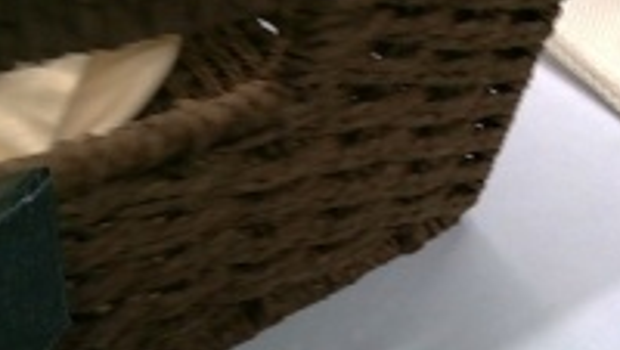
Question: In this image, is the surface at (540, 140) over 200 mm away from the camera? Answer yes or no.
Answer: Yes

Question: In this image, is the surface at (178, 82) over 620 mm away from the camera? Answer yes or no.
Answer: No

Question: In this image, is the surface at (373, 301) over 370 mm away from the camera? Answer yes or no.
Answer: No

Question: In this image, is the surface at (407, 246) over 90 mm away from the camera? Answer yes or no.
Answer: Yes

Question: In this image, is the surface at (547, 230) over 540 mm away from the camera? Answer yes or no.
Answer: No

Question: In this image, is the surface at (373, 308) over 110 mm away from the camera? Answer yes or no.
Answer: Yes

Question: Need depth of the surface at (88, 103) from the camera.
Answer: It's 262 mm away.

